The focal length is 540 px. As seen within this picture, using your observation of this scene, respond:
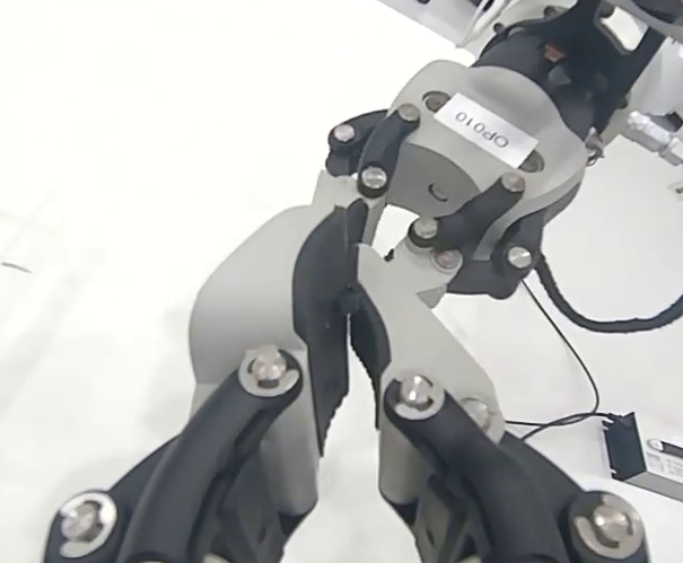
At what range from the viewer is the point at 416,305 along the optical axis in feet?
0.363

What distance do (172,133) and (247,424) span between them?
0.303m

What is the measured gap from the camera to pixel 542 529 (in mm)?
71

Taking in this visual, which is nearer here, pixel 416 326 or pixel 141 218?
pixel 416 326

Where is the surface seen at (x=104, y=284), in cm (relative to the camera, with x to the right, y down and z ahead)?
(-12.1, 0.2, 27.3)

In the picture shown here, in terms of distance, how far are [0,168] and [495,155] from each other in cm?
25.9

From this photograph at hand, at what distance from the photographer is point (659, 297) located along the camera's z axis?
1707 mm

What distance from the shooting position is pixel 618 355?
59.30 inches

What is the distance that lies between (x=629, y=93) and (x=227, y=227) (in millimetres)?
221

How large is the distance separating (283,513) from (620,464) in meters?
1.250

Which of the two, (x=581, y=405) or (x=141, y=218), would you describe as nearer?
(x=141, y=218)

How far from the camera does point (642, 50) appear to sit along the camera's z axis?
19.1cm

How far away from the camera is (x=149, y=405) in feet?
0.820

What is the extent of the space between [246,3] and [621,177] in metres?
1.975

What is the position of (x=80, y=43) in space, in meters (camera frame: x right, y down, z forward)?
(-0.182, -0.166, 0.360)

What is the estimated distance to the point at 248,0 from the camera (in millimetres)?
478

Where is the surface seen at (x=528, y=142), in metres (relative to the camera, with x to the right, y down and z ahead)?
(0.067, -0.050, 0.191)

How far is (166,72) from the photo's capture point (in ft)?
1.243

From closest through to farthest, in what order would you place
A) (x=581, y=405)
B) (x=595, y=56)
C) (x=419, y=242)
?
(x=419, y=242)
(x=595, y=56)
(x=581, y=405)

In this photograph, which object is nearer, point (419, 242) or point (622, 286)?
point (419, 242)

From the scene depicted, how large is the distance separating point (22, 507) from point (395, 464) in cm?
18.7

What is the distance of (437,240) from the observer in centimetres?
17.9

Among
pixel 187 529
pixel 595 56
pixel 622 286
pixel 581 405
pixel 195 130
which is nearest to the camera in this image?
pixel 187 529
